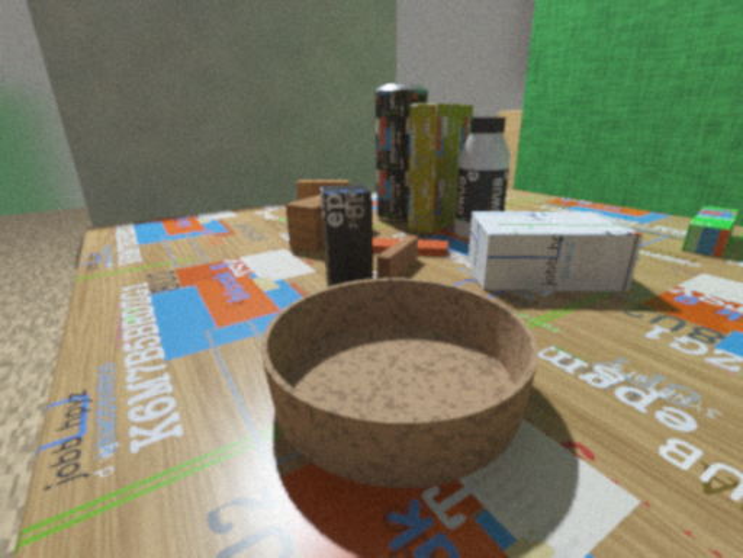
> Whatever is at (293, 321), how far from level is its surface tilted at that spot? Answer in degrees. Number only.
86
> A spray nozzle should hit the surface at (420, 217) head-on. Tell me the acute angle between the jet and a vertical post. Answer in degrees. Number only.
90
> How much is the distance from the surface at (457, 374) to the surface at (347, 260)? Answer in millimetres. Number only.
97
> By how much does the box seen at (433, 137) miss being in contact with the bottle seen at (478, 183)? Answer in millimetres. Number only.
12
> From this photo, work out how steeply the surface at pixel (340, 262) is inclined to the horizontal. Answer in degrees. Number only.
90
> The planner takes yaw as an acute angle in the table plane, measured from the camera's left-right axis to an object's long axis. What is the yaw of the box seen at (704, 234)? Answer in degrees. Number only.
46
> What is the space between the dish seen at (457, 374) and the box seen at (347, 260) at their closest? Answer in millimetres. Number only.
33
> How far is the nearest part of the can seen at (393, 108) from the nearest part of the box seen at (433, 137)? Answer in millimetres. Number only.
6
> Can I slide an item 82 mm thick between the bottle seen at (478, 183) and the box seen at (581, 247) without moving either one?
No
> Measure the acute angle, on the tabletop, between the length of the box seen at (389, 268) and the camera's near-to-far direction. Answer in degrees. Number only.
27
